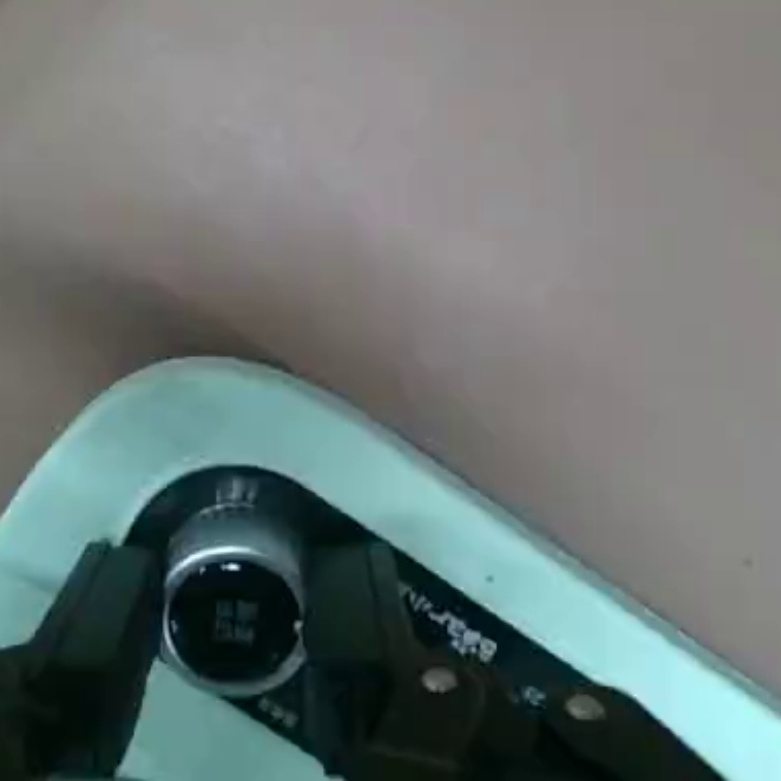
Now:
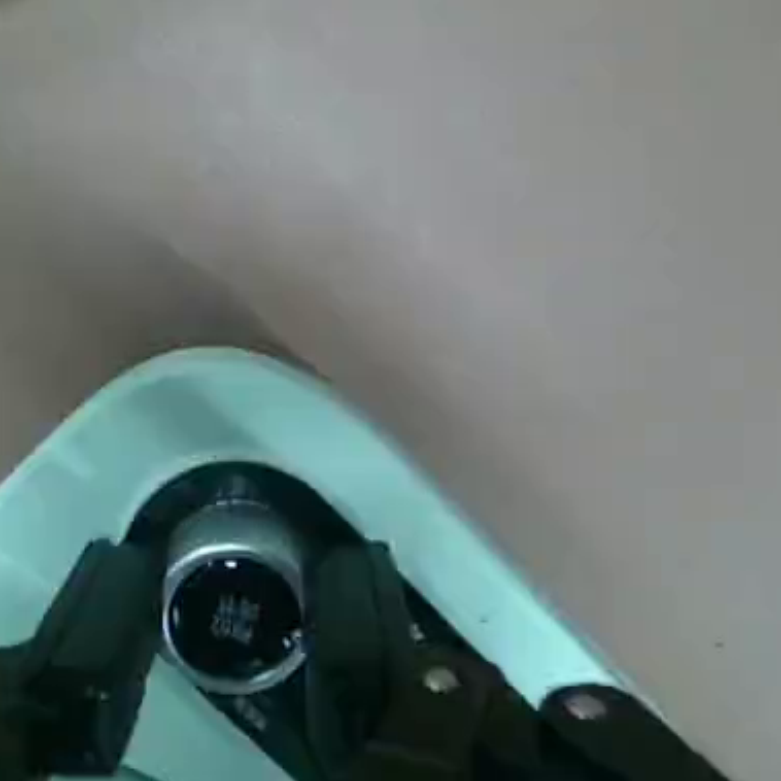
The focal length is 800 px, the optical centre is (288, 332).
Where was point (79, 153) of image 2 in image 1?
[20, 197]
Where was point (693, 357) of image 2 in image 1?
[663, 280]
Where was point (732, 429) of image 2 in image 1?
[717, 344]
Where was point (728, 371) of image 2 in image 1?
[701, 288]
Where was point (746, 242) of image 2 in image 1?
[694, 155]
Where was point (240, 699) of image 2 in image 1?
[265, 700]
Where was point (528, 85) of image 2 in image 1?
[445, 43]
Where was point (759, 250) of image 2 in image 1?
[708, 161]
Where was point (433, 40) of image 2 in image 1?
[342, 18]
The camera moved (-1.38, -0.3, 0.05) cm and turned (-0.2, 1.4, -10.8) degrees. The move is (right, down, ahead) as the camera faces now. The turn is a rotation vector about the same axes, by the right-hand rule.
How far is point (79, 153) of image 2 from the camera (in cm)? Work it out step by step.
Match in image 1: (20, 197)
Lens distortion: small
Corrected for the turn = (20, 197) rotated by (0.2, -1.4, 10.8) degrees = (29, 143)
Shift in x = 29 - 79 = -50 px
Pixels from centre = 29 - 288 = -259 px
Depth = (focal length × move right - pixels from centre × move ahead) / shift = (800 × (-1.38) - (-259) × 0.05) / (-50) = (-1104 - (-12.95)) / (-50) = -1091.05 / (-50) = 21.8 cm
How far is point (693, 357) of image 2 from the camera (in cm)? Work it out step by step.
Match in image 1: (663, 280)
Lens distortion: small
Corrected for the turn = (663, 280) rotated by (0.2, -1.4, 10.8) degrees = (643, 346)
Shift in x = 643 - 693 = -50 px
Pixels from centre = 643 - 288 = 355 px
Depth = (focal length × move right - pixels from centre × move ahead) / shift = (800 × (-1.38) - 355 × 0.05) / (-50) = (-1104 - 17.75) / (-50) = -1121.75 / (-50) = 22.4 cm
